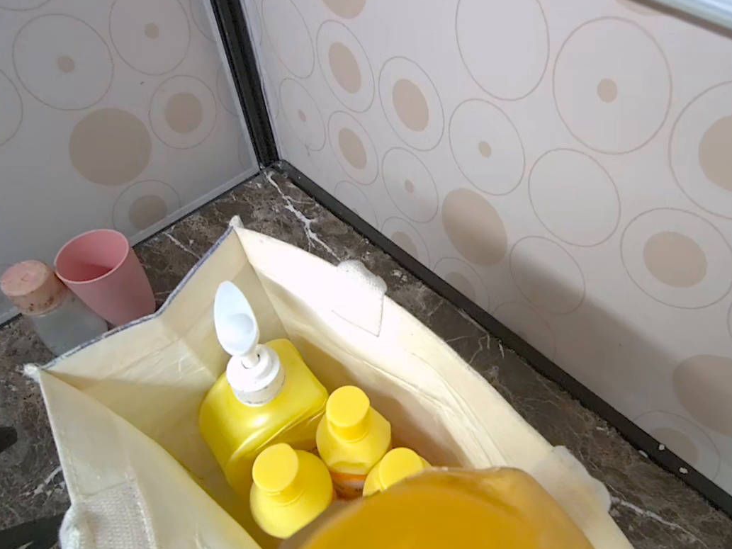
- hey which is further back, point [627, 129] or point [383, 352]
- Point [627, 129] is farther.
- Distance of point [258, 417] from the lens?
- The depth is 33.4 cm.
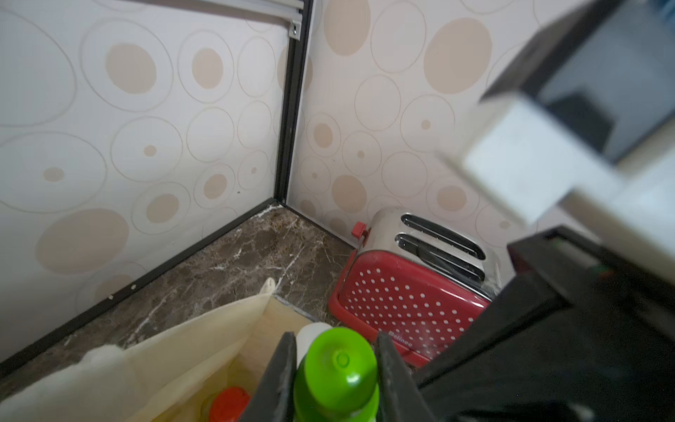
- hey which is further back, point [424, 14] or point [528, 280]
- Point [424, 14] is farther.
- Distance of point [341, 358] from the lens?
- The depth is 7.1 cm.
